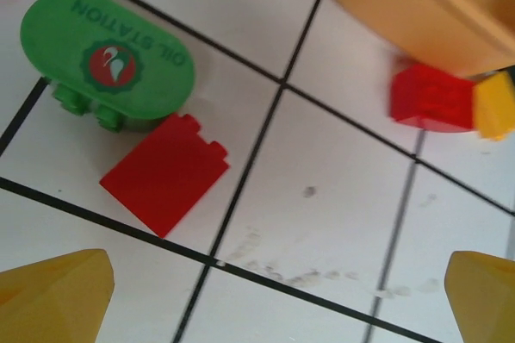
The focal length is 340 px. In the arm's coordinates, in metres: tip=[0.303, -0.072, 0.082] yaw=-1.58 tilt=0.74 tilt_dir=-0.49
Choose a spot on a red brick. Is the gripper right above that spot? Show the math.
Red brick: at (164, 174)
Going straight down, the gripper lands at: (215, 240)
Error right in the image ≈ -0.027 m
Error up in the image ≈ 0.029 m
Image right, in the arm's axes = (cos(yaw), sin(yaw)) = (cos(-1.58), sin(-1.58)) = (-0.009, -1.000)
Image up, in the arm's axes = (-sin(yaw), cos(yaw)) = (1.000, -0.009)
Move = error right × image right + error up × image up = -0.027 × (-0.009, -1.000) + 0.029 × (1.000, -0.009) = (0.029, 0.027) m
Goal = tip + move = (0.303, -0.072) + (0.029, 0.027) = (0.332, -0.045) m
Distance to move = √(0.029² + 0.027²) = 0.040 m
Lined up (within 0.02 m)? 0.040 ≥ 0.02, so no
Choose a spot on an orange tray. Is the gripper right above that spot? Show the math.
Orange tray: at (413, 12)
Going straight down, the gripper lands at: (215, 240)
Error right in the image ≈ 0.093 m
Error up in the image ≈ 0.117 m
Image right, in the arm's axes = (cos(yaw), sin(yaw)) = (cos(-1.58), sin(-1.58)) = (-0.009, -1.000)
Image up, in the arm's axes = (-sin(yaw), cos(yaw)) = (1.000, -0.009)
Move = error right × image right + error up × image up = 0.093 × (-0.009, -1.000) + 0.117 × (1.000, -0.009) = (0.116, -0.094) m
Goal = tip + move = (0.303, -0.072) + (0.116, -0.094) = (0.419, -0.166) m
Distance to move = √(0.116² + (-0.094)²) = 0.149 m
Lined up (within 0.02 m)? 0.149 ≥ 0.02, so no
